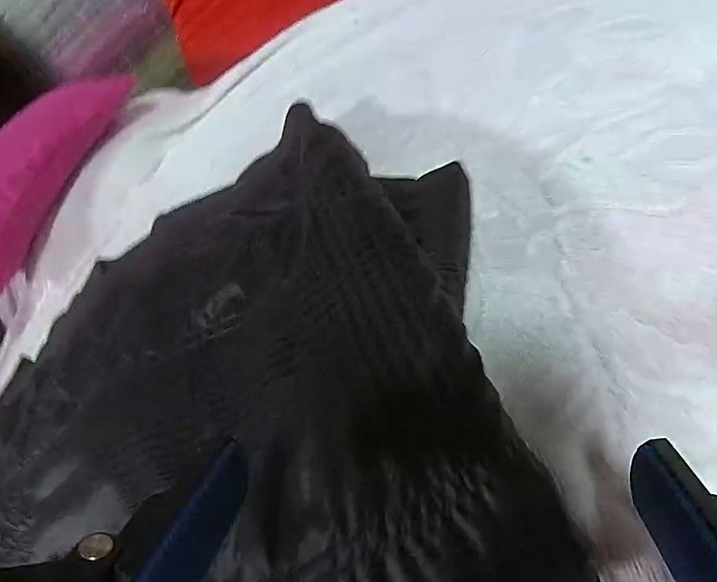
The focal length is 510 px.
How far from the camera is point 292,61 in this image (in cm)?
63.0

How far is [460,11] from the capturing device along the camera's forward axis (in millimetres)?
450

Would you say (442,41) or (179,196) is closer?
(442,41)

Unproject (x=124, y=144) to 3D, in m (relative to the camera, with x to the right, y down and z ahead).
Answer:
(-0.376, -0.227, 0.727)

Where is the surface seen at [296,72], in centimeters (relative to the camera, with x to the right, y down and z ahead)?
(-8.3, -26.8, 59.0)

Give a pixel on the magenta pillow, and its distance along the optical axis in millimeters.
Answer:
[22,177], 639 millimeters

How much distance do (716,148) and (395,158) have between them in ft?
0.708

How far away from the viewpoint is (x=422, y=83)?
15.68 inches

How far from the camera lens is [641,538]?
148 millimetres

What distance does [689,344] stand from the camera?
17.5cm

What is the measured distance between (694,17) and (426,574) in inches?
15.25

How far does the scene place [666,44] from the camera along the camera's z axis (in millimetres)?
274

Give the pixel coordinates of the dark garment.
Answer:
(279, 418)

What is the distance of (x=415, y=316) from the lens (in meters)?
0.169

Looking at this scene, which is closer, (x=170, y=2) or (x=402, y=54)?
(x=402, y=54)

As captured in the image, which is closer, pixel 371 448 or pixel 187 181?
pixel 371 448

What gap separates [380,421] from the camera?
155 millimetres

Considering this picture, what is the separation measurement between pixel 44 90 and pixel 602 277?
133.5 cm

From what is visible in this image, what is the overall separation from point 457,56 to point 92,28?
3.280ft
